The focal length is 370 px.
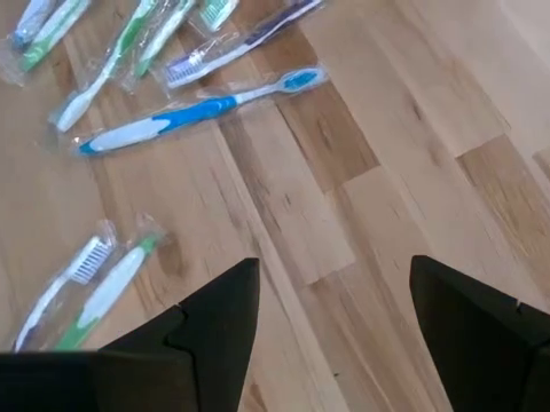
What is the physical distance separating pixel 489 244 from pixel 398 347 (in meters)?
0.08

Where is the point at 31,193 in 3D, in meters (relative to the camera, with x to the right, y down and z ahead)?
(-0.177, -0.009, 0.284)

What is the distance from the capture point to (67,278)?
0.811 ft

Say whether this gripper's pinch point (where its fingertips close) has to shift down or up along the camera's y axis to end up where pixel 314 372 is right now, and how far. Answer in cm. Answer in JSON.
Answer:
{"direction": "down", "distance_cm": 7.9}

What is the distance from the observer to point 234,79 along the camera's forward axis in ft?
0.91

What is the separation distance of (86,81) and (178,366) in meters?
0.30

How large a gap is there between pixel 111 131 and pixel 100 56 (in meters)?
0.08

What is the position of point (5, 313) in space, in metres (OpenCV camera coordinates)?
(-0.180, 0.072, 0.262)

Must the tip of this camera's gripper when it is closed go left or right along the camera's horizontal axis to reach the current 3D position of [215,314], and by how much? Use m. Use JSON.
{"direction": "left", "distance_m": 0.031}

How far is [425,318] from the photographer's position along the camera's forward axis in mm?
93

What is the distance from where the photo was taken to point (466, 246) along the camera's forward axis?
0.706 feet

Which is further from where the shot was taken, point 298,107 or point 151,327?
point 298,107

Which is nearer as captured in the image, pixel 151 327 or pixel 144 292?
pixel 151 327

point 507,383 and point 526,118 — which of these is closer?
point 507,383

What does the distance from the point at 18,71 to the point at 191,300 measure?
33.1cm

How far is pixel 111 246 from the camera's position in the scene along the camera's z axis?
25.9cm

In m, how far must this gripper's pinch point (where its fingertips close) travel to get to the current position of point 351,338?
0.12

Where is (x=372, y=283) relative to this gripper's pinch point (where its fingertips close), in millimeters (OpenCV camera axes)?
(40, 29, 112)

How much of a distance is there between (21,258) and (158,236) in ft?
0.33

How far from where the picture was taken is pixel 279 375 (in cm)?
21.7

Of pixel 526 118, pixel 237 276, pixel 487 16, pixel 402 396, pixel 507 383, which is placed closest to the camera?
pixel 507 383

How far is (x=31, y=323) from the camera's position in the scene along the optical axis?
24.5 centimetres

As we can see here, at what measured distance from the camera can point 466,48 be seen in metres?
0.25

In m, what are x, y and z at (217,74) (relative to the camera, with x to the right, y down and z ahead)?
(-0.043, -0.098, 0.280)

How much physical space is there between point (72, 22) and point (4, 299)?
0.724ft

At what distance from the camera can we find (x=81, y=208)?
27.2 centimetres

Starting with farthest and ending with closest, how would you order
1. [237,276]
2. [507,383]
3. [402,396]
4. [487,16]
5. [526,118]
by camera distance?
[487,16] → [526,118] → [402,396] → [237,276] → [507,383]
